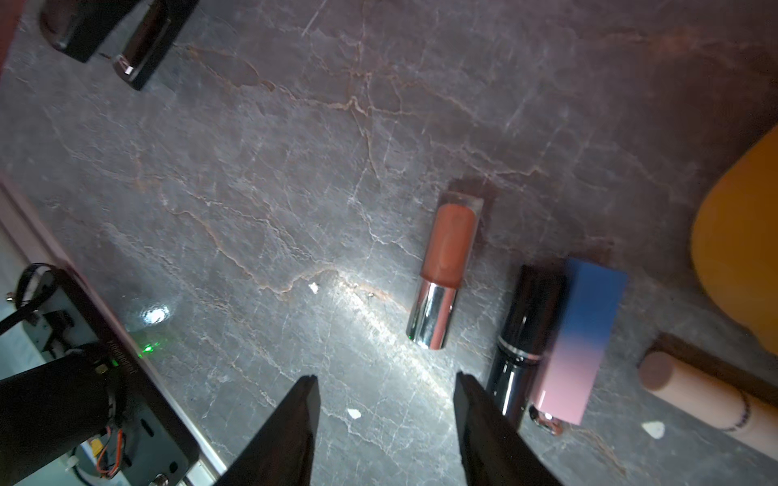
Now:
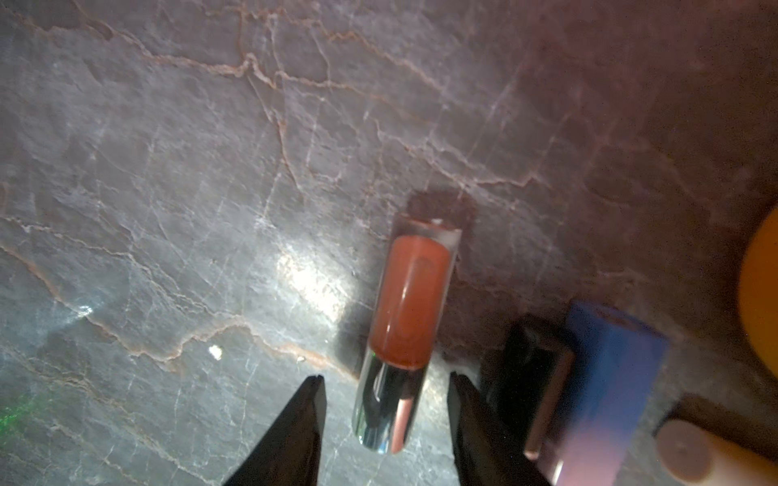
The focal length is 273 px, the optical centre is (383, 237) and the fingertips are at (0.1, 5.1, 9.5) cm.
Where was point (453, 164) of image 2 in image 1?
[480, 161]
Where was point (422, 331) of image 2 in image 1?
[456, 264]
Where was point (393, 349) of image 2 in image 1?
[436, 275]
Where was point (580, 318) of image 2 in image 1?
[569, 265]
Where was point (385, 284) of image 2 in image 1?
[431, 235]
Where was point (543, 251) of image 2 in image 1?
[544, 220]
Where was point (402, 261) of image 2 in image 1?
[443, 218]
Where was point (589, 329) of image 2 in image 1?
[572, 271]
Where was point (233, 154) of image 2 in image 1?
[337, 156]
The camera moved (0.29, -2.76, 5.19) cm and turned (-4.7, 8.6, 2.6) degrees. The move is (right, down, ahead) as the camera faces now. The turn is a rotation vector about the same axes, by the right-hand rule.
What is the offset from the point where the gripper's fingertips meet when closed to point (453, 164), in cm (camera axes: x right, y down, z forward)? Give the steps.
Same point in image 1: (480, 161)
Lens distortion: small, but non-square pixels can throw off triangulation
Depth: about 9.6 cm
Right of the camera: about 2.4 cm
Down from the camera: about -2.4 cm
From the fingertips = (right, down, depth) - fingertips = (2.4, -2.4, 9.6) - (0.1, 5.1, 9.5) = (2.3, -7.5, 0.1) cm
Between the fingers? no
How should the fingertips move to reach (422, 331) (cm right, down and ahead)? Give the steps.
Same point in image 1: (456, 264)
Lens distortion: small
Corrected for the turn = (456, 264) rotated by (4.7, -8.6, -2.6) degrees = (414, 239)
Parallax in y = 239 - 331 = -92 px
Pixels from centre = 239 - 237 = 2 px
Depth = (focal length * move down - pixels from centre * move ahead) / parallax = (273 * (-2.76) - 2 * 5.19) / (-92) = (-753.48 - 10.38) / (-92) = -763.86 / (-92) = 8.3 cm
Right of the camera: about 1.2 cm
Down from the camera: about 2.7 cm
From the fingertips = (right, down, depth) - fingertips = (1.2, 2.7, 8.3) - (0.1, 5.1, 9.5) = (1.1, -2.4, -1.2) cm
Between the fingers? no
